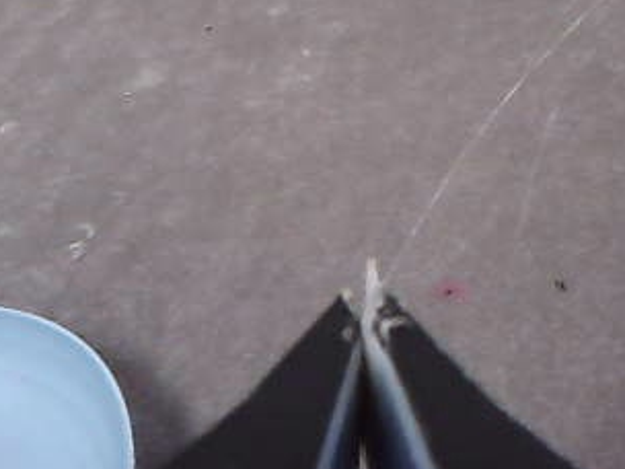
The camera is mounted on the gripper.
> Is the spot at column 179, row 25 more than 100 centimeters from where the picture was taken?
No.
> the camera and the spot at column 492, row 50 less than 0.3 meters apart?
No.
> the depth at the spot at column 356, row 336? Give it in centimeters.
11.4
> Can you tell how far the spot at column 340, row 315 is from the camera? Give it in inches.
4.7
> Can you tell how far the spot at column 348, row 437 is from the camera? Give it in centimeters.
10.8
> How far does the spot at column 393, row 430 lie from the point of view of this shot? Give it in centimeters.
10.0
